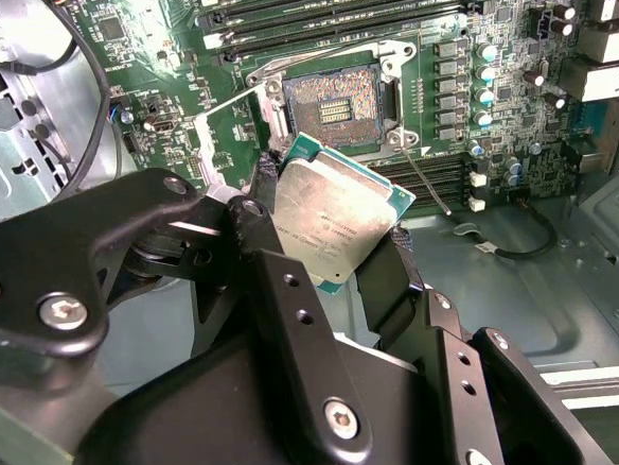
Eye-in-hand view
1. Which is at a greater distance from the camera, the cpu @ column 333, row 217 or the bare socket @ column 339, row 99?
The bare socket
2. What's the range from the camera to the point at column 286, row 426?
6.3 cm
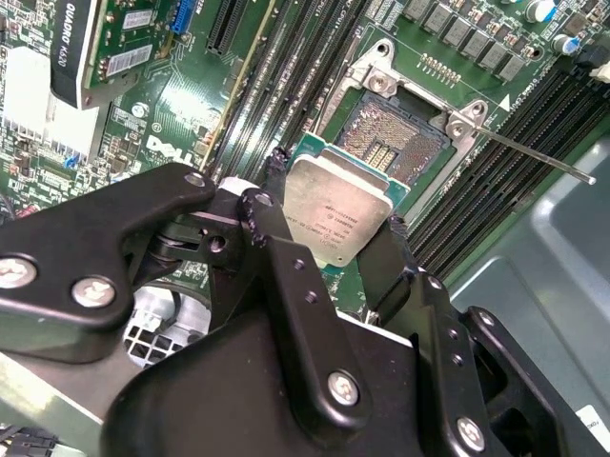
3. Which is at a greater distance from the camera, the point at column 204, row 419 or the cpu @ column 338, row 214?
The cpu @ column 338, row 214
4. What's the range from the camera to the open socket @ column 399, row 142?
19.3 cm
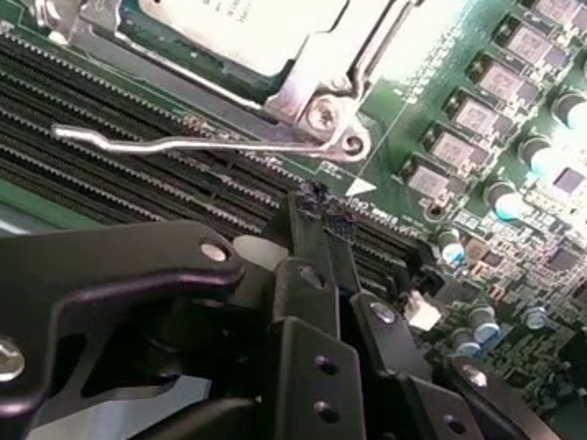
5. Which is at a greater distance from the camera, the point at column 329, row 329 or the point at column 178, row 15?
The point at column 178, row 15
6. What's the range from the camera to the point at column 78, row 125?
17.3 cm
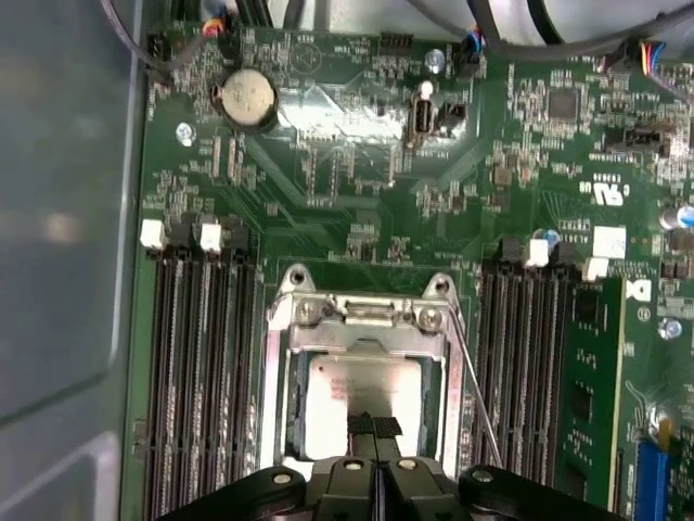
7. Which is at a greater distance from the camera, the point at column 419, row 470 or the point at column 88, row 427?
The point at column 88, row 427
8. What's the range from the camera to the green motherboard @ column 358, row 163?
16.7 cm
